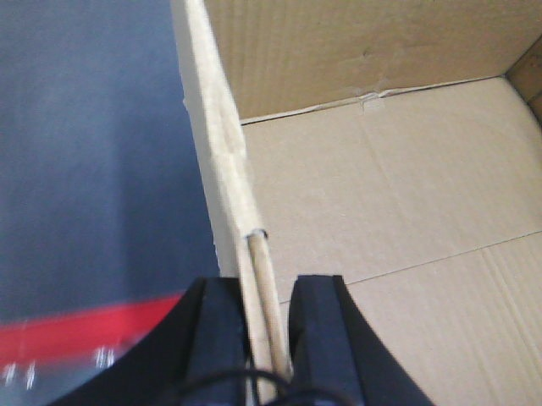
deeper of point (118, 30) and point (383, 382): Point (118, 30)
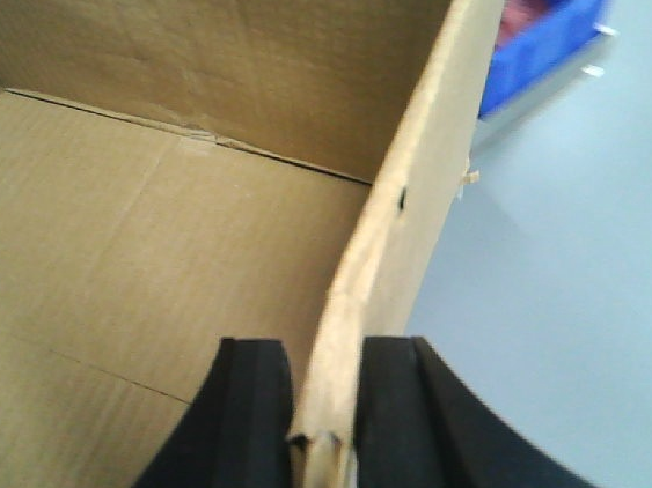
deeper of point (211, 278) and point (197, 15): Point (211, 278)
